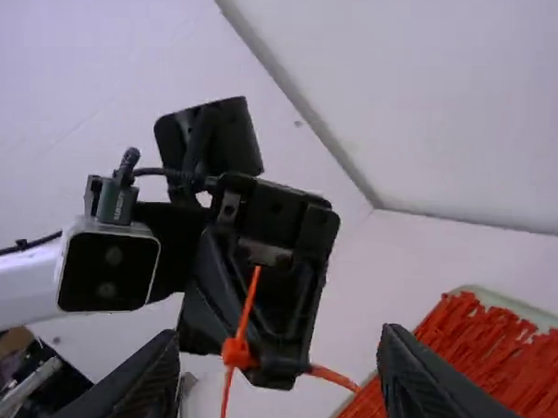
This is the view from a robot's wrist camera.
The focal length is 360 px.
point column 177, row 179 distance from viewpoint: 23 centimetres
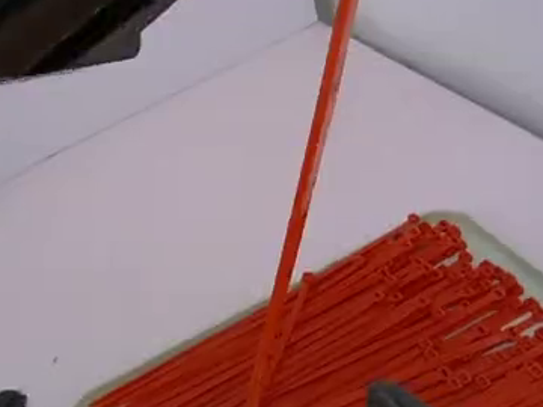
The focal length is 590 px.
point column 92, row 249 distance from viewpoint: 61 centimetres
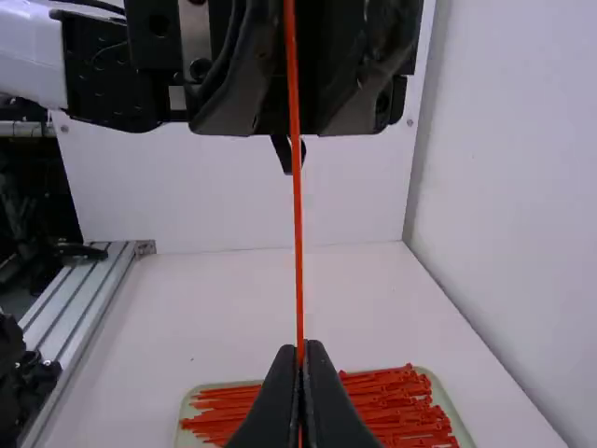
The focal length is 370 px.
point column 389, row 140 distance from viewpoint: 84 centimetres
